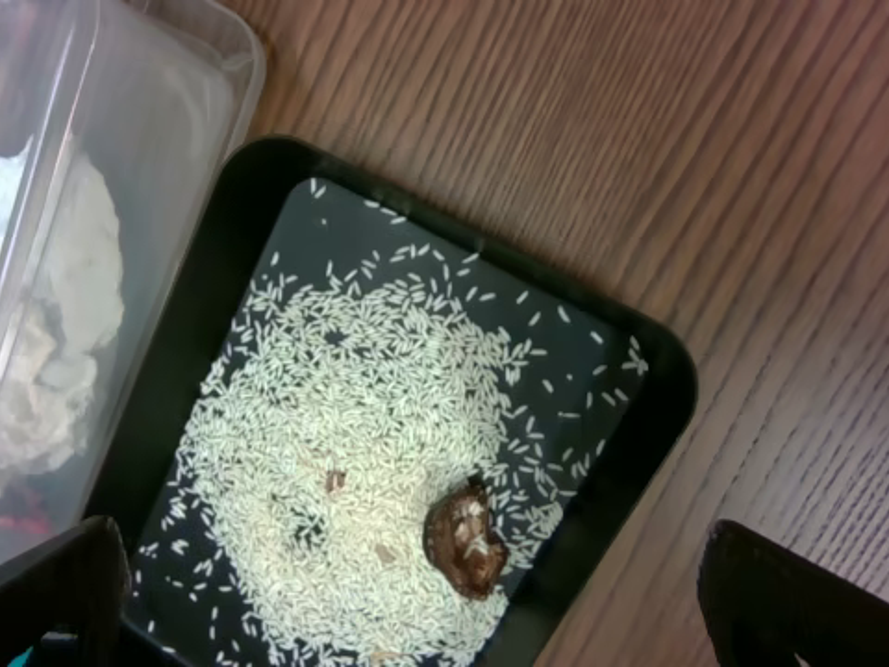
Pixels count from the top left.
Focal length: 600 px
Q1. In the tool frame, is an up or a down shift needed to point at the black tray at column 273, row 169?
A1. up

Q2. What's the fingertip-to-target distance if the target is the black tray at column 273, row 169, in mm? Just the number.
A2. 184

